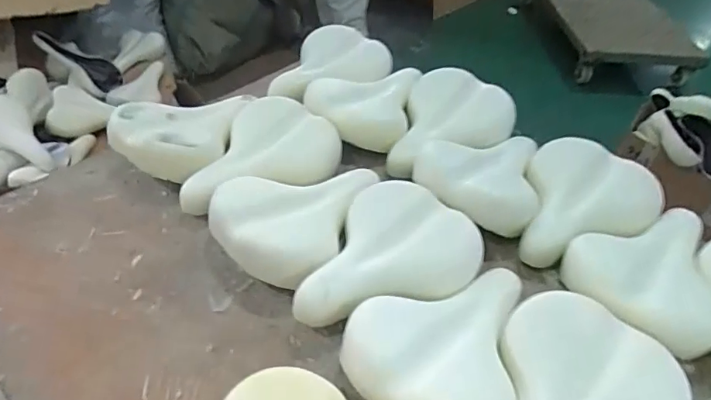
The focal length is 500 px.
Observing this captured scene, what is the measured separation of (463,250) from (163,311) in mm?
398

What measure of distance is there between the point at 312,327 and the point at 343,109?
0.458m

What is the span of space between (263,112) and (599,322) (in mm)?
618

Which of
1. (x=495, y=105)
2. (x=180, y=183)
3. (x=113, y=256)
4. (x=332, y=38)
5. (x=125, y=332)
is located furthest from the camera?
(x=332, y=38)

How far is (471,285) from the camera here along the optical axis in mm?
637

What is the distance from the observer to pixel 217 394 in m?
0.576

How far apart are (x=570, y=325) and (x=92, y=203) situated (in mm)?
700

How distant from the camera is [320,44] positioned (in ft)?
3.812

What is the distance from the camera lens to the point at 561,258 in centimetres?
69.0

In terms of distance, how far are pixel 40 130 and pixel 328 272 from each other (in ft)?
3.775

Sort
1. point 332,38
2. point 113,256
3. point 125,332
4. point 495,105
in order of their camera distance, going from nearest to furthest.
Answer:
point 125,332 < point 113,256 < point 495,105 < point 332,38

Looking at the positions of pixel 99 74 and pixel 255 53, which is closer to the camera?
pixel 99 74

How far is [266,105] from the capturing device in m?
0.904

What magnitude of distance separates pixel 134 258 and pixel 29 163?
0.764 meters

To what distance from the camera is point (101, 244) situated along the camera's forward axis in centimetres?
71.3

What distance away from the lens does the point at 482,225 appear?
0.749 m

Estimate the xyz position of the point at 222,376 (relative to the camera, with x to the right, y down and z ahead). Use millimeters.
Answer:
(-156, 207, 590)

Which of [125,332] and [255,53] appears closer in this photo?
[125,332]

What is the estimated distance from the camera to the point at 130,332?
616mm

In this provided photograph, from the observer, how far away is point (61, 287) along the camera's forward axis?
2.151ft

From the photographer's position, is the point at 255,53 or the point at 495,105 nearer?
the point at 495,105

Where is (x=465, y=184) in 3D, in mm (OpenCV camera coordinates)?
(164, -23, 749)

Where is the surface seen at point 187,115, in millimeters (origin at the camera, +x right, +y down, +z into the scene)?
(-294, -149, 880)
